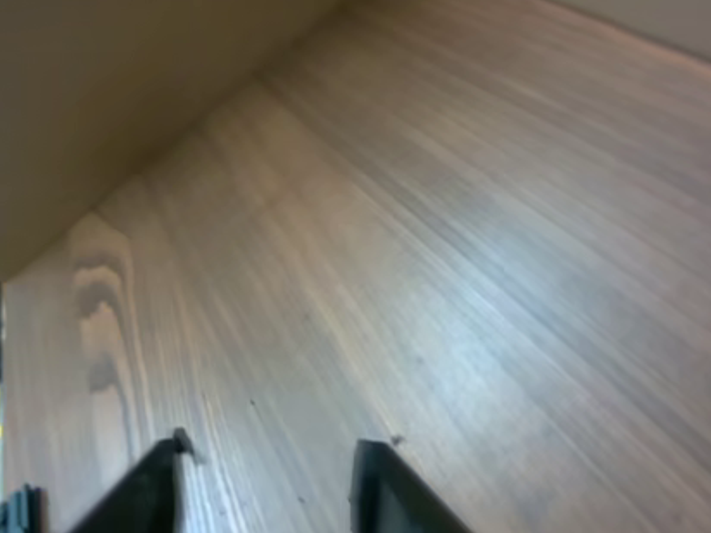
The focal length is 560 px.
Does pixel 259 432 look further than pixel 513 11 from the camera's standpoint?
No

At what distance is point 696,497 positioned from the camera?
1.122ft

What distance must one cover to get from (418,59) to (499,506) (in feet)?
1.561

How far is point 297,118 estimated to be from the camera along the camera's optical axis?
690 mm

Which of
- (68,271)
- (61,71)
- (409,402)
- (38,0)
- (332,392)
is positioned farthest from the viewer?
(68,271)

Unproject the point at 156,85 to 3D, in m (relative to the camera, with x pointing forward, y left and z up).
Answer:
(0.731, 0.272, 0.248)

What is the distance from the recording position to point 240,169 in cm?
68.7

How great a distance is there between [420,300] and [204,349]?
0.225m

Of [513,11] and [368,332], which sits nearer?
[368,332]

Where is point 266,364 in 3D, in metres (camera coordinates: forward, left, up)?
(0.513, 0.083, -0.091)

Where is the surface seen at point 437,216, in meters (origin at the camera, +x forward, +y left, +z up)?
(0.522, -0.072, 0.045)

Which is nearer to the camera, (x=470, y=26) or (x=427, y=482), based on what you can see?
(x=427, y=482)

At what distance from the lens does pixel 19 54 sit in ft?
2.037

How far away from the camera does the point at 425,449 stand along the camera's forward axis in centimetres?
41.5

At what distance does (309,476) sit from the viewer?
0.438 metres

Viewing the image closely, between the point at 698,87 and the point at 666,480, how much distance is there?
0.309 m

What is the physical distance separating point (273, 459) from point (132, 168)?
0.518m

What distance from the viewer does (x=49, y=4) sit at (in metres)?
0.607

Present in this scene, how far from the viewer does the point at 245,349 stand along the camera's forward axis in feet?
1.744

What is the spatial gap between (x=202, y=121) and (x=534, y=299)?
1.792ft

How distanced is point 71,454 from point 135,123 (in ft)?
1.459

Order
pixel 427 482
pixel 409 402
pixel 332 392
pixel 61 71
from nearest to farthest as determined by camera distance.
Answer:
pixel 427 482 → pixel 409 402 → pixel 332 392 → pixel 61 71

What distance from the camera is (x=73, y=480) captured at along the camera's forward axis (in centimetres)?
53.7
